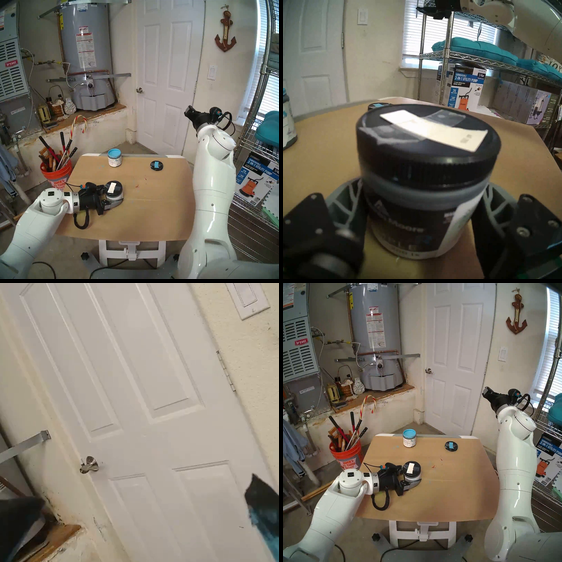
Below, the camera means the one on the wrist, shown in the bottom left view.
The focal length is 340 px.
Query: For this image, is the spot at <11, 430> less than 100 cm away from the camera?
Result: nope
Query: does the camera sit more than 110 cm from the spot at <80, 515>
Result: yep
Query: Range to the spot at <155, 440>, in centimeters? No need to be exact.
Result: 110 cm
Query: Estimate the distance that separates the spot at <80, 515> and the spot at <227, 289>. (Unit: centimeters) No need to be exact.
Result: 121 cm
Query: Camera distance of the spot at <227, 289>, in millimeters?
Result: 705 mm
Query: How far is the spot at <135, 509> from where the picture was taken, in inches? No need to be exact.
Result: 52 in
